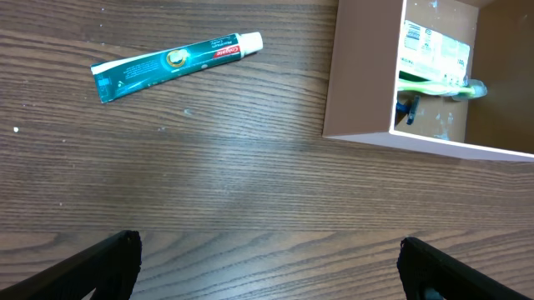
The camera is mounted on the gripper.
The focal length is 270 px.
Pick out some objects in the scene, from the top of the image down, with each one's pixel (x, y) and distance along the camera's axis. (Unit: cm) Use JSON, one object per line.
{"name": "green toothpaste tube", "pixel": [118, 78], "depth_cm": 22.4}
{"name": "green toothbrush", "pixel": [475, 88], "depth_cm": 29.0}
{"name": "brown box", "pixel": [362, 95], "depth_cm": 21.4}

